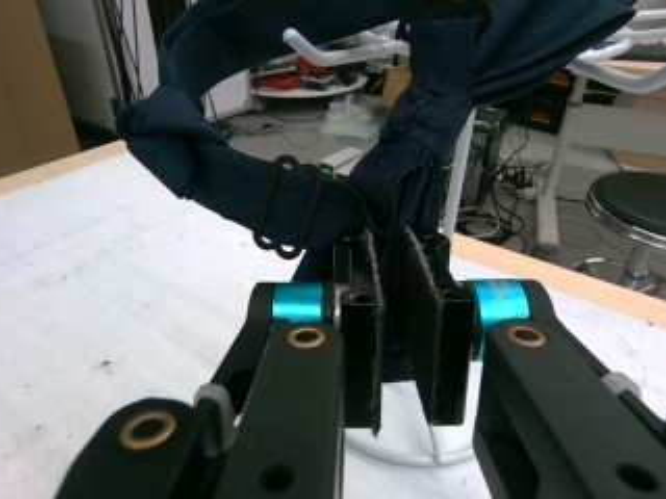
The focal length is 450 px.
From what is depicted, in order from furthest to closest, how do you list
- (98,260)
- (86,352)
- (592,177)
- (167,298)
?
(592,177) > (98,260) > (167,298) > (86,352)

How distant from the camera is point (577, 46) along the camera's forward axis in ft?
0.335

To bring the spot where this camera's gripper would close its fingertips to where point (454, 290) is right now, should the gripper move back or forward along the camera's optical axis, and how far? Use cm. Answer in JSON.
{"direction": "back", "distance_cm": 3.3}

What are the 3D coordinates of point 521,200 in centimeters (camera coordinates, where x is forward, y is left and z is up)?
(194.1, -81.6, 21.2)

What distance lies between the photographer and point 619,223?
0.966m

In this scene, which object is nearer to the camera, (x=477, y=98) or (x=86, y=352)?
(x=477, y=98)

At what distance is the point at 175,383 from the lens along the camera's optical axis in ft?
0.913

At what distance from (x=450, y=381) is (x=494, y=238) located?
67.86 inches

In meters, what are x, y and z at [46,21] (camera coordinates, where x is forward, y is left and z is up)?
(2.059, 1.299, 1.036)

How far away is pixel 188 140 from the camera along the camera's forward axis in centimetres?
11.1

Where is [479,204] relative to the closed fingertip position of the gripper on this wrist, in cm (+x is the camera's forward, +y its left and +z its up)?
(176.2, -60.1, 19.3)

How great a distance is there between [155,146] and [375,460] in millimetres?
198

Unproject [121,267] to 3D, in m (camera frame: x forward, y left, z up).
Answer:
(0.380, 0.176, -0.015)

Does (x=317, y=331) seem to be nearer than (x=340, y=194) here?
Yes

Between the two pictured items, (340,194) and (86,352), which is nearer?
(340,194)

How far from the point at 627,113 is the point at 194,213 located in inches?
64.83

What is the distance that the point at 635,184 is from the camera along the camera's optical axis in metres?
1.062

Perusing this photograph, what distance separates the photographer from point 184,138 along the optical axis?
110 mm

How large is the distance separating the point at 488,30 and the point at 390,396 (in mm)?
220

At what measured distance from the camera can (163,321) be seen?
0.325m

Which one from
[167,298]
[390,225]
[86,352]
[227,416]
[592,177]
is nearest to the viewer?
[227,416]

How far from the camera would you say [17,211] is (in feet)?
1.521

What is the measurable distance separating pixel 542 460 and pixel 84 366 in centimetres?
30.3

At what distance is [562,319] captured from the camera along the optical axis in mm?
329

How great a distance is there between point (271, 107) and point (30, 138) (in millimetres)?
1726

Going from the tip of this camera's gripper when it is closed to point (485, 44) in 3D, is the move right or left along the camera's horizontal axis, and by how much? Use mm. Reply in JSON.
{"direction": "right", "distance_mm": 24}

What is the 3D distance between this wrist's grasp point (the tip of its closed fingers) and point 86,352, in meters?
0.263
